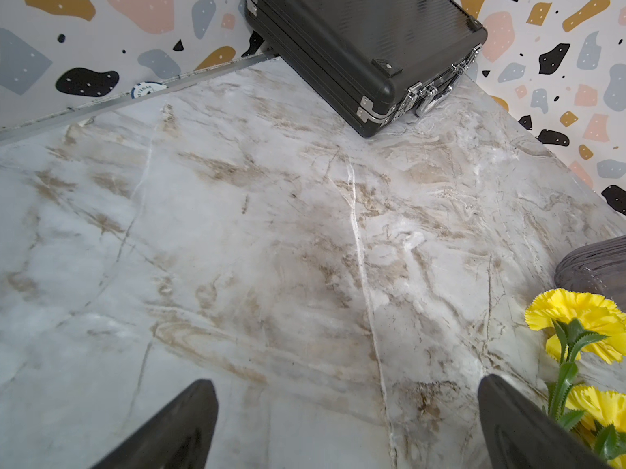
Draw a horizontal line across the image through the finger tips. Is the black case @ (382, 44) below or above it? above
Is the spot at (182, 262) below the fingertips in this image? no
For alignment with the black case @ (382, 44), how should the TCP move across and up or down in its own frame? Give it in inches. right 1.5 inches; up 5.0 inches
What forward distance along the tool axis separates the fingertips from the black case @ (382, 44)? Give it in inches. ~10.7 inches
